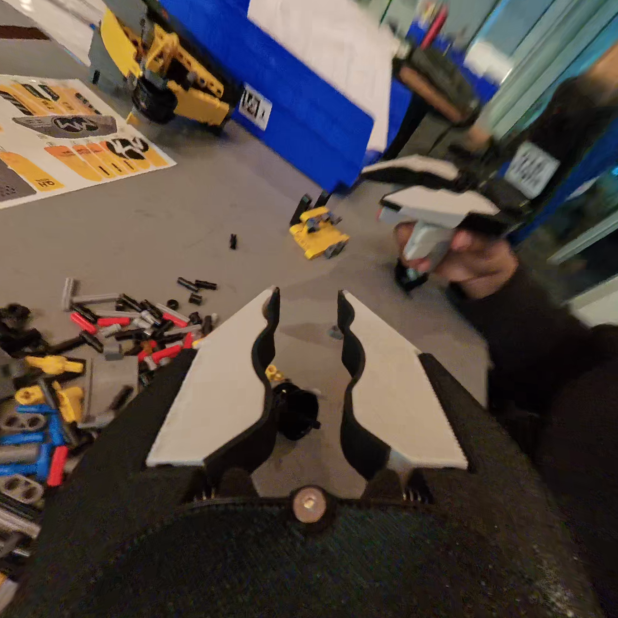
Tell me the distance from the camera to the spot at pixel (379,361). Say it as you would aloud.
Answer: Nine centimetres
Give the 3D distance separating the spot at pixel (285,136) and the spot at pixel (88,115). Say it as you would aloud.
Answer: Twenty centimetres
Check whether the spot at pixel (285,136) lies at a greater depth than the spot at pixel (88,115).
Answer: Yep
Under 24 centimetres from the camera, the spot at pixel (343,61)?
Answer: Nope
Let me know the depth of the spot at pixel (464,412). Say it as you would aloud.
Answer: Seven centimetres
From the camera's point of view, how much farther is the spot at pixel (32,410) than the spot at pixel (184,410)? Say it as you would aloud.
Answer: Seven centimetres
